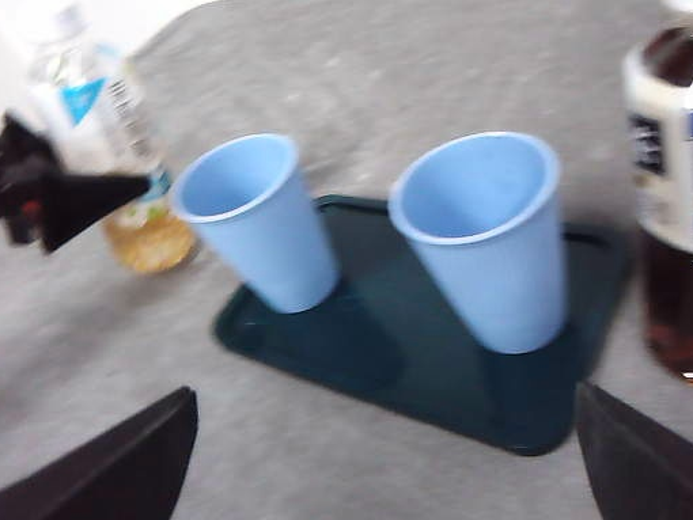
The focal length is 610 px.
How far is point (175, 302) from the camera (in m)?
0.490
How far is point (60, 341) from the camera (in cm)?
50.4
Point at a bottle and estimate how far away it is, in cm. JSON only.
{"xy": [86, 97], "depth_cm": 40.1}
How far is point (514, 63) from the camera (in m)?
0.569
